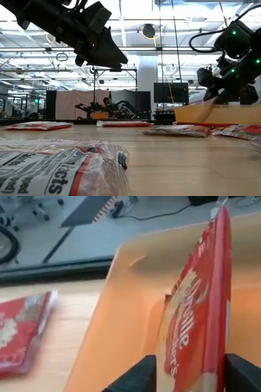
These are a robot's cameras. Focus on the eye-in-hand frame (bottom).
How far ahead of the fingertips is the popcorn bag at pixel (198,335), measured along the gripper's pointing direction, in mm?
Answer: 6 millimetres.
